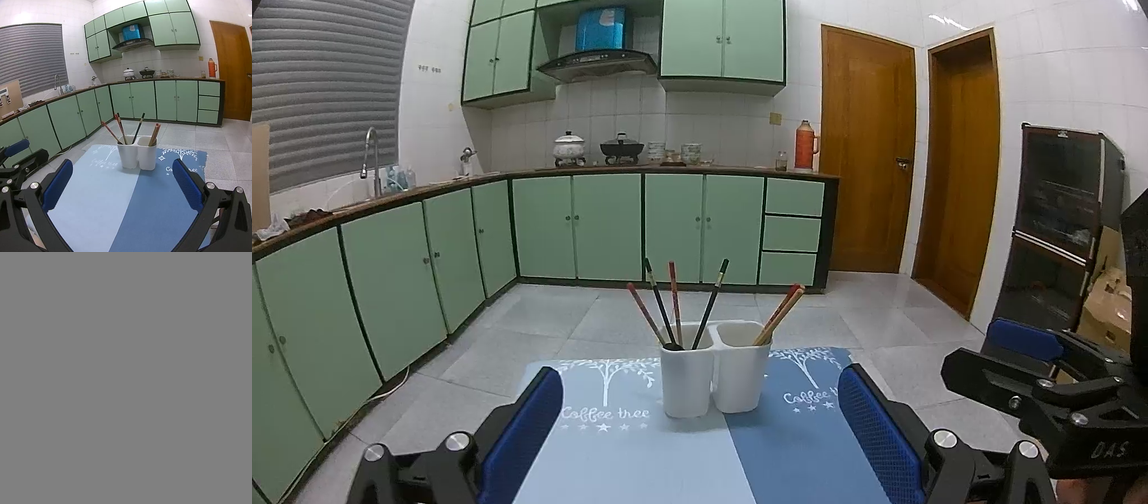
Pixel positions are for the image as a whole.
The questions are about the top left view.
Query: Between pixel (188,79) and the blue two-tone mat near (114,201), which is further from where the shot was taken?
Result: pixel (188,79)
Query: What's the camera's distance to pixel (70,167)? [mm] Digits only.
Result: 104
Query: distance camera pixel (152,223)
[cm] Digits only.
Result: 25.1
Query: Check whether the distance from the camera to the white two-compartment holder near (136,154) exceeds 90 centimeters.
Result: no
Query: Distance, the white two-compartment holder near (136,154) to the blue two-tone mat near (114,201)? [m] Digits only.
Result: 0.193
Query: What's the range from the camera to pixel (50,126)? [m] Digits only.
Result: 1.371
